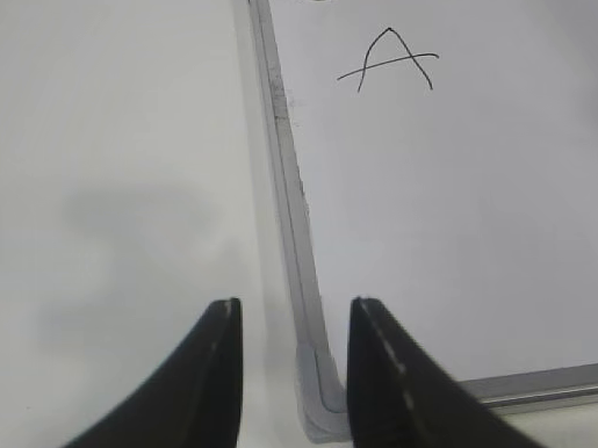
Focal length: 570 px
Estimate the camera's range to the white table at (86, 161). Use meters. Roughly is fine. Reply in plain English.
The range from the camera to the white table at (86, 161) is 0.44 meters.
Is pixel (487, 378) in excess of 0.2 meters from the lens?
Yep.
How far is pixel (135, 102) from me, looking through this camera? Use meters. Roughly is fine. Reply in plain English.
Pixel (135, 102) sits 0.48 meters from the camera.
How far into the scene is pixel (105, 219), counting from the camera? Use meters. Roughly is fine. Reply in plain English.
Seen from the camera, pixel (105, 219) lies at a depth of 0.41 meters.
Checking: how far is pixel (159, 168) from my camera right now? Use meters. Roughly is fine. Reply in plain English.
Pixel (159, 168) has a depth from the camera of 0.43 meters.
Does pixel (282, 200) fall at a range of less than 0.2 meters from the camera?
Nope.
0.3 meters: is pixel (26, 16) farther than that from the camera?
Yep.
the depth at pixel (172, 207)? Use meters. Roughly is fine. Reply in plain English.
Looking through the camera, pixel (172, 207) is about 0.41 meters away.
